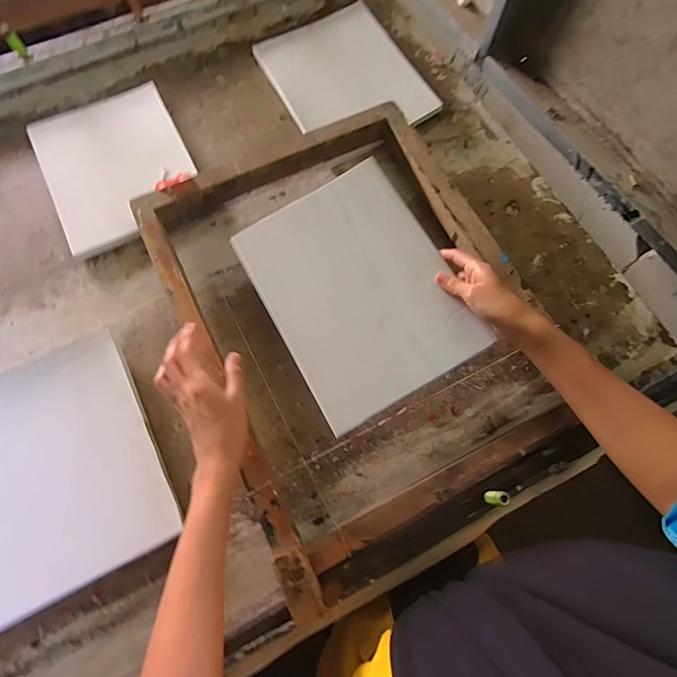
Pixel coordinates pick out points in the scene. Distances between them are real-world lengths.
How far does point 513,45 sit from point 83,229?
3.151 feet

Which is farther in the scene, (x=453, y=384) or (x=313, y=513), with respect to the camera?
(x=453, y=384)

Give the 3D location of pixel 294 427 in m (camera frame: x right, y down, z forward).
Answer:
(-0.053, 0.108, 0.495)

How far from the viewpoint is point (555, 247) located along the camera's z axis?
573mm

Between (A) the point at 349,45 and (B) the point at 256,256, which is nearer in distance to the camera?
(B) the point at 256,256

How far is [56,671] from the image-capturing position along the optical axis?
41.7 cm

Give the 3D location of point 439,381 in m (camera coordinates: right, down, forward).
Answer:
(0.126, 0.054, 0.513)

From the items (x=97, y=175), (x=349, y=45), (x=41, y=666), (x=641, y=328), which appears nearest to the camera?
(x=41, y=666)

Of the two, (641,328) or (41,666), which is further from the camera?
(641,328)

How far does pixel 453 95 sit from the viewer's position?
65.6cm

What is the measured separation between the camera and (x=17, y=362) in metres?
0.52

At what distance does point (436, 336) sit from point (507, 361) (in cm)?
12.7

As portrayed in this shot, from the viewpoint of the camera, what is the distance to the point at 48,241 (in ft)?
1.91

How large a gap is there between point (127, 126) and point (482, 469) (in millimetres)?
694

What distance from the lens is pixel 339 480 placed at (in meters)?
0.47

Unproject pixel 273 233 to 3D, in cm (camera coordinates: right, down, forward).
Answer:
(-8.0, -12.9, 50.6)

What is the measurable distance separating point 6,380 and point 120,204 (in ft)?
0.90

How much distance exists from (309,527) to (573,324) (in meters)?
0.42

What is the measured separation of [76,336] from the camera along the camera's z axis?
0.53 meters

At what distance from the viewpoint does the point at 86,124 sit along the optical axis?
2.084 feet

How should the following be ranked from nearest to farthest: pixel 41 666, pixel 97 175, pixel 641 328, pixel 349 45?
1. pixel 41 666
2. pixel 641 328
3. pixel 97 175
4. pixel 349 45

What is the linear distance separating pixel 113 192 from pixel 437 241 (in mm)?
471

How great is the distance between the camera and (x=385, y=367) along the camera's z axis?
1.516ft
